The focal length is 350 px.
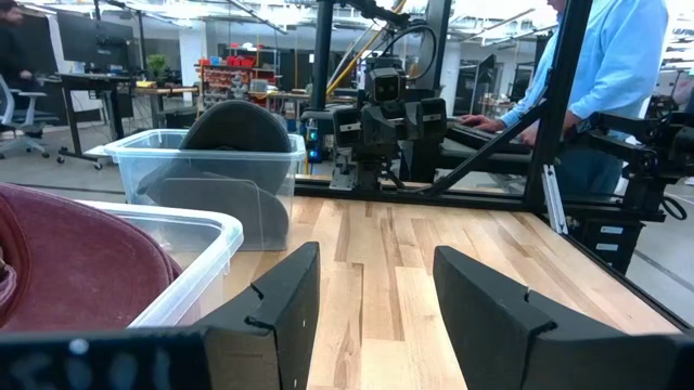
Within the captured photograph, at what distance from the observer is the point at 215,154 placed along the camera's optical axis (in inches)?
19.06

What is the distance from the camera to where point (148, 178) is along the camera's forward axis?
1.659ft

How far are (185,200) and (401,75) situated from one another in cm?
39.3

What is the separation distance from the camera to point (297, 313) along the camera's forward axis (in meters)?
0.074

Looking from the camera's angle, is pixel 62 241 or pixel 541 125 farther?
pixel 541 125

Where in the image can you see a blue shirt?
(607, 65)

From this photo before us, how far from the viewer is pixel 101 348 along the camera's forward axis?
0.035m

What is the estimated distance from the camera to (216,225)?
0.256m

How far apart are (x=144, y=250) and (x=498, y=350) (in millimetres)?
255

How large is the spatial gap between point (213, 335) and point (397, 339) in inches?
14.15

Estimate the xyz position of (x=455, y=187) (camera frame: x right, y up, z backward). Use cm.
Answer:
(25.1, 2.4, -83.2)

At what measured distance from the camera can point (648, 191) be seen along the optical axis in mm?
723

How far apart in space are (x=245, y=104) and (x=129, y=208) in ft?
0.899

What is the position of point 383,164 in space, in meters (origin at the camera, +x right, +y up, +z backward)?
(0.071, 0.073, -0.756)

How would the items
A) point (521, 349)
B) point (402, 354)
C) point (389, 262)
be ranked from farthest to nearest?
1. point (389, 262)
2. point (402, 354)
3. point (521, 349)

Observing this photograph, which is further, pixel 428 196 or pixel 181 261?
pixel 428 196

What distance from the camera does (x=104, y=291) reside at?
238mm

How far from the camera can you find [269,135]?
51.1 cm
